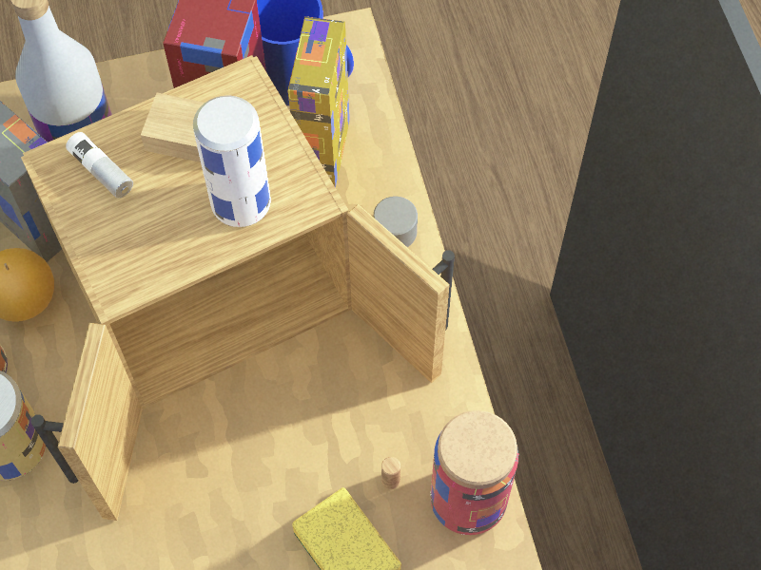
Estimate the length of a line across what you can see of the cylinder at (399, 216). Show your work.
Real size: about 4.8 cm
Edge pixels: (381, 200), (416, 230)
Apparent size = sqrt((416 - 381)^2 + (230 - 200)^2) = 46 px
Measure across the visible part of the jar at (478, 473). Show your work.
Real size: about 7.0 cm
Edge pixels: (432, 462), (512, 482)
Apparent size = sqrt((512 - 432)^2 + (482 - 462)^2) = 82 px
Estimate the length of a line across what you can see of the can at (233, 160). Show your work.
Real size: about 5.1 cm
Edge pixels: (202, 166), (264, 156)
Apparent size = sqrt((264 - 202)^2 + (166 - 156)^2) = 63 px
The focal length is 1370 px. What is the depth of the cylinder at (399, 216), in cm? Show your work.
Distance from the camera = focal length * real size / apparent size = 1370 * 4.8 / 46 = 143.0 cm
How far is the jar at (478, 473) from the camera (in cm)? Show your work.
Distance from the camera = focal length * real size / apparent size = 1370 * 7.0 / 82 = 117.0 cm
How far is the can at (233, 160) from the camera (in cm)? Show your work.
Distance from the camera = focal length * real size / apparent size = 1370 * 5.1 / 63 = 110.9 cm
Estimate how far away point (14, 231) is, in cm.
142.3
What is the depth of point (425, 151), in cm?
257.5
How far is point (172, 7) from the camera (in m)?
2.73
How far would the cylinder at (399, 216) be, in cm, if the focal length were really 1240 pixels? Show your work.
Distance from the camera = focal length * real size / apparent size = 1240 * 4.8 / 46 = 129.4 cm
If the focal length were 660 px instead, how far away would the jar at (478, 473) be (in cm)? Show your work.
Distance from the camera = focal length * real size / apparent size = 660 * 7.0 / 82 = 56.3 cm
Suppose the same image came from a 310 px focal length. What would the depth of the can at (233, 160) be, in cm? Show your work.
Distance from the camera = focal length * real size / apparent size = 310 * 5.1 / 63 = 25.1 cm
